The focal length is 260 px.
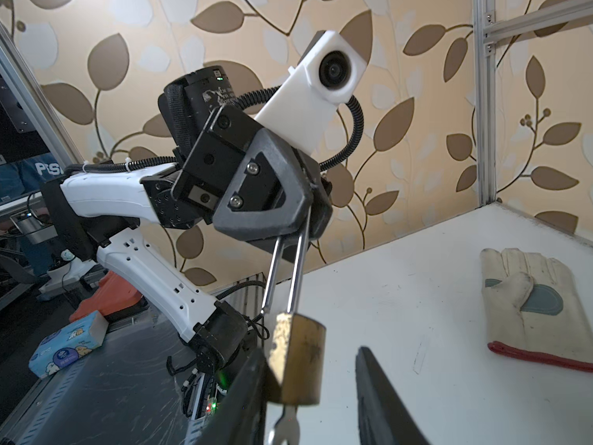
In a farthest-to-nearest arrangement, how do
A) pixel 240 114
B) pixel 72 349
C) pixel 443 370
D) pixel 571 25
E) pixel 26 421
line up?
pixel 72 349
pixel 26 421
pixel 571 25
pixel 443 370
pixel 240 114

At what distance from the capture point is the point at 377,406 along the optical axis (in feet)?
0.23

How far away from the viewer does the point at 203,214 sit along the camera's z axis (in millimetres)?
186

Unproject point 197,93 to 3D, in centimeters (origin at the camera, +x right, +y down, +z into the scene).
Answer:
(-8.1, -10.1, 22.1)

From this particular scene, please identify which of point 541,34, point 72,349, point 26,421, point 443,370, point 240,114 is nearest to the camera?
point 240,114

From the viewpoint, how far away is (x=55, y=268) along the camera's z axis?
46.65 inches

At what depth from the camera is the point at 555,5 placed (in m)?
0.46

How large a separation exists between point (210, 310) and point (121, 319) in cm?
55.2

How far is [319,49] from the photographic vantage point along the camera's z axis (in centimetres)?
16.0

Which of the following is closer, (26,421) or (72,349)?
(26,421)

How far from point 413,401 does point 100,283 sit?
1.04m

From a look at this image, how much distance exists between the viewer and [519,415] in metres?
0.33

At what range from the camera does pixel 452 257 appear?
1.988 ft

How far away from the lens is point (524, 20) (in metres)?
0.51

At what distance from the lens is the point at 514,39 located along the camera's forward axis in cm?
56.0

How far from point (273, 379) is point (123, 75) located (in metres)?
0.72

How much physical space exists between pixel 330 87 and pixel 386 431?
0.563ft

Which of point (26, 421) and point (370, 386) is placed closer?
point (370, 386)

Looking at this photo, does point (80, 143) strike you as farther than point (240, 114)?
Yes

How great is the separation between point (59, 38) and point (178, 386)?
70.5 centimetres

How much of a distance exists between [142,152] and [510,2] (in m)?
0.91

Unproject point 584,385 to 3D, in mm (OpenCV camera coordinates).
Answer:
(380, 202, 330)

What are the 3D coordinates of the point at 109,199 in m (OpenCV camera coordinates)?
(-0.234, -0.028, 0.346)
